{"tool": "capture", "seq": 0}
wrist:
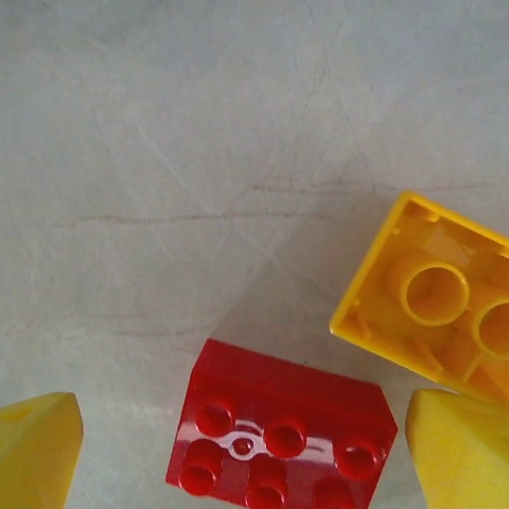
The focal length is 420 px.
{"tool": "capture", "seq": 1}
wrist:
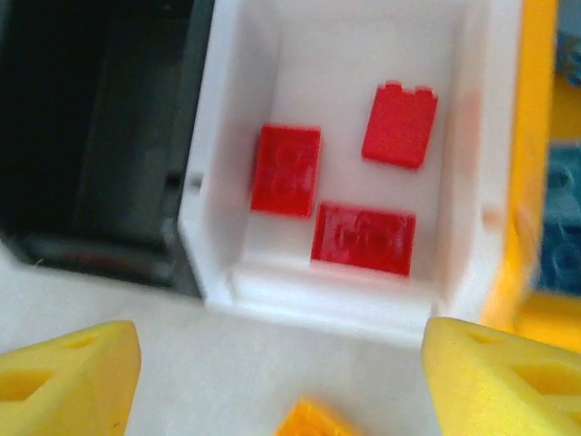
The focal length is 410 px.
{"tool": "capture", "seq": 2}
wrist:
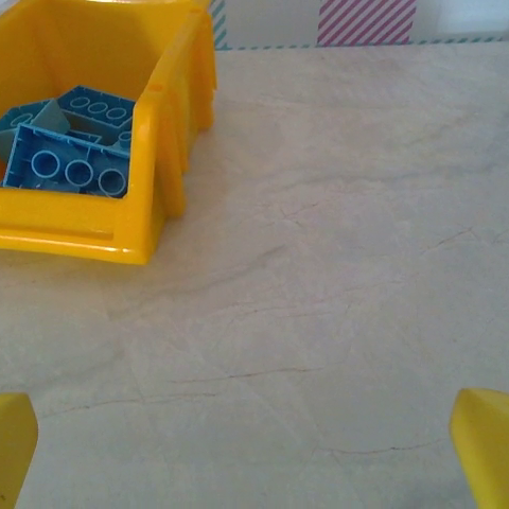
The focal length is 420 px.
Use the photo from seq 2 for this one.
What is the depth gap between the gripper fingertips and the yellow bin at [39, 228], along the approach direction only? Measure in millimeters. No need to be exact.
113 millimeters
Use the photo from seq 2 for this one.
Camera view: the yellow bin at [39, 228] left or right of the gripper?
left
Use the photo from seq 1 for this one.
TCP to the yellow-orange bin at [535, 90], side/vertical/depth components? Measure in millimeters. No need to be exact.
right 90 millimeters, then up 39 millimeters, then forward 76 millimeters
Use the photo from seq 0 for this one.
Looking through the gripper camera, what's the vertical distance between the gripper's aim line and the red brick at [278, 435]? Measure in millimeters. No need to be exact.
down 3 millimeters
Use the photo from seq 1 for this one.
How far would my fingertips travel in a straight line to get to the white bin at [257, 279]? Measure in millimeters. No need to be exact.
99 millimeters
